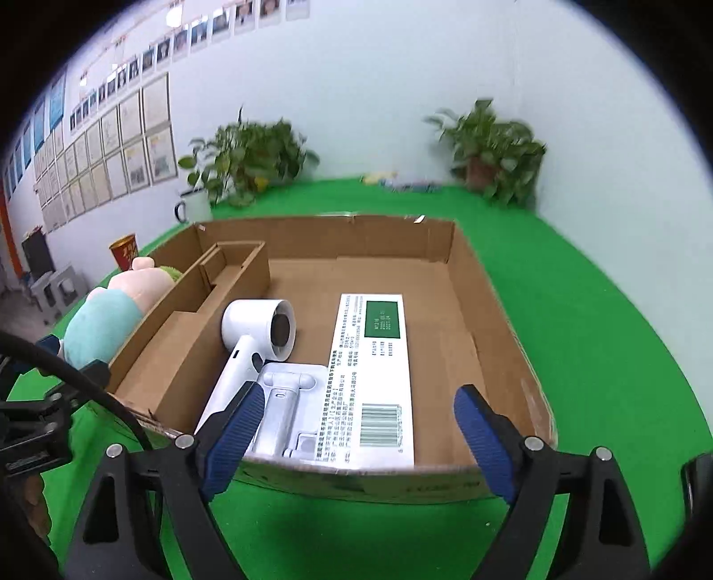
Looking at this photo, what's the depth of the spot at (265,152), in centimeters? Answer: Approx. 84.2 centimeters
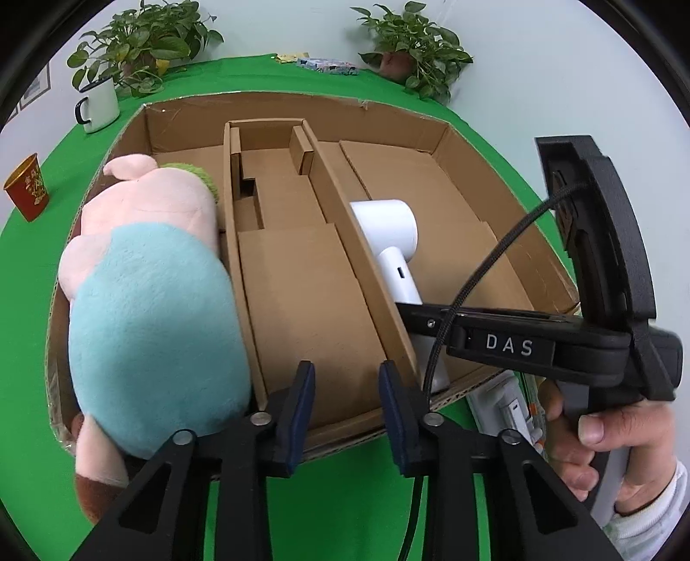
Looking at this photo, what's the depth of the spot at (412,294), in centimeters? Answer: Approx. 19.1 centimeters
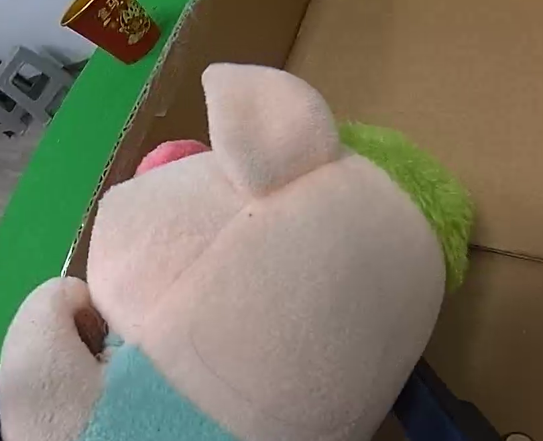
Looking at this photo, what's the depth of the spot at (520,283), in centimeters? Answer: Approx. 13.4 centimeters
